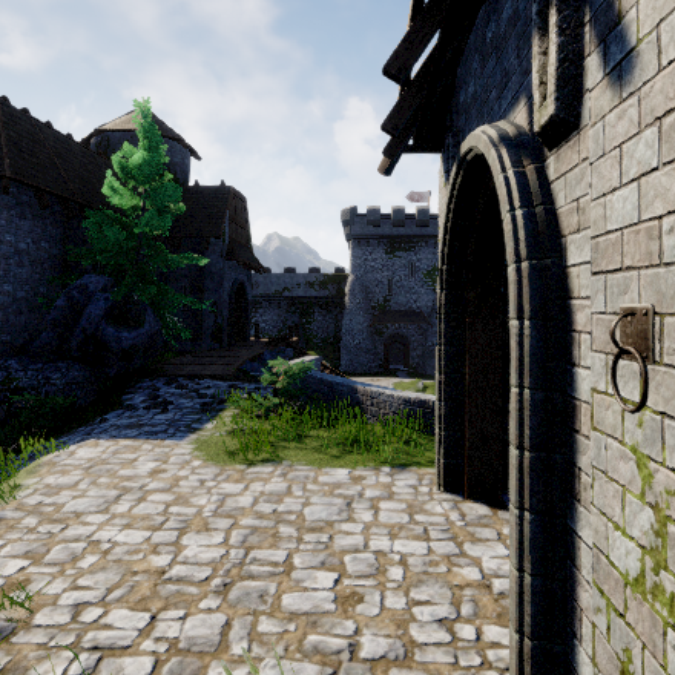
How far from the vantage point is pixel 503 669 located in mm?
3386

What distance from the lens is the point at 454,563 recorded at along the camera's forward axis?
185 inches

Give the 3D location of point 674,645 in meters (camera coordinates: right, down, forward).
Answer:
(1.20, 1.08, 1.86)

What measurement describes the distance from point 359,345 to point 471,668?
4700 cm

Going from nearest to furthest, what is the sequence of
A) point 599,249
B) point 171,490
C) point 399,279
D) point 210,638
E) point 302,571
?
point 599,249, point 210,638, point 302,571, point 171,490, point 399,279

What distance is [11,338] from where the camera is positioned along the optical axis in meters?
15.1

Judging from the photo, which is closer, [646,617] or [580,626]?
[646,617]

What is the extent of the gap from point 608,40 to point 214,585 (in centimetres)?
466

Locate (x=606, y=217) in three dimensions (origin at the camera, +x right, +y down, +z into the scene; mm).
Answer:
(1256, -569, 2233)

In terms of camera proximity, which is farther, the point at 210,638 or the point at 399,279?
the point at 399,279

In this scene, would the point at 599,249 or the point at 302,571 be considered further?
the point at 302,571

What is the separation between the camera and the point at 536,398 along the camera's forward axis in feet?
9.58

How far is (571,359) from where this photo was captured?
2.80 meters

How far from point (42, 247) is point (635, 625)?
18317 millimetres

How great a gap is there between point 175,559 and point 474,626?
2.65 metres

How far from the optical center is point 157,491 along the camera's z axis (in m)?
6.35

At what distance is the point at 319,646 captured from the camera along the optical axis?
3589 mm

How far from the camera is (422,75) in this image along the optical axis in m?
5.13

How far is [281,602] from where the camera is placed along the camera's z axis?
4093 millimetres

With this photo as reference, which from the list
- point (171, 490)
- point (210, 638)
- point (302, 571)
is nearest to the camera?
point (210, 638)

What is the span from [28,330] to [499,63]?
16.4m

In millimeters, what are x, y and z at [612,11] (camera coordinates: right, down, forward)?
(1265, -1501, 2102)

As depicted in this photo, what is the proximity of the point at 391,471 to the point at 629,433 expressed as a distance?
5.30 meters
